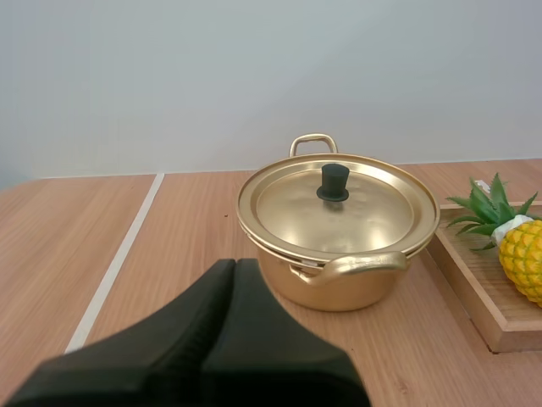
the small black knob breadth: 2.1 cm
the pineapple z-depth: 25.0 cm
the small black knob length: 3.2 cm
